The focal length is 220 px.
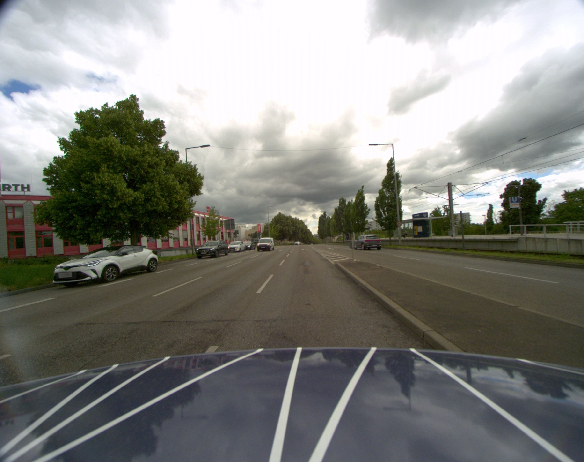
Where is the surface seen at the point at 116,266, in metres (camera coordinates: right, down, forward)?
(-7.48, 1.51, 9.66)

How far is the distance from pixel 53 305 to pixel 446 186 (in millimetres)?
31922

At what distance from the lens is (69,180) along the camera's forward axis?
47.0 feet

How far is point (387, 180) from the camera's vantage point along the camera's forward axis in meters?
25.7

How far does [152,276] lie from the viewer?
10782 mm

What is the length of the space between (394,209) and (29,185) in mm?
42611

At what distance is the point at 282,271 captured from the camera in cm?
1071

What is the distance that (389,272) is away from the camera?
8588 millimetres

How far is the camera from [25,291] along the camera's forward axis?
28.6 ft

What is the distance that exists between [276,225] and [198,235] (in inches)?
1253

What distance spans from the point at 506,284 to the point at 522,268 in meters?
3.84

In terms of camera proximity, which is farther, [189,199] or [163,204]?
[189,199]

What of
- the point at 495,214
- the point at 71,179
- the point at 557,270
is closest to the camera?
the point at 557,270

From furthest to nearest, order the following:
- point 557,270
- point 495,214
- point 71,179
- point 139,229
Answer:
point 495,214 > point 139,229 > point 71,179 > point 557,270

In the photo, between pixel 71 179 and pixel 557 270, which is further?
pixel 71 179

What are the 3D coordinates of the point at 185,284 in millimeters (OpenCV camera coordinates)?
(-4043, 2056, 8481)

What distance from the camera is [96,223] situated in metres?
13.7

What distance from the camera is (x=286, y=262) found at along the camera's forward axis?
46.8ft

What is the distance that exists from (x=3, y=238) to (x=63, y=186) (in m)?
19.6

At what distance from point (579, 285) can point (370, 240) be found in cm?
1455

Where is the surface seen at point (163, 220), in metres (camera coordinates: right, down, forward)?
(-9.44, -0.73, 16.68)

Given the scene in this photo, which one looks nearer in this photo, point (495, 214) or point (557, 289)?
point (557, 289)

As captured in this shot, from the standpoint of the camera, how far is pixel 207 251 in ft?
66.3
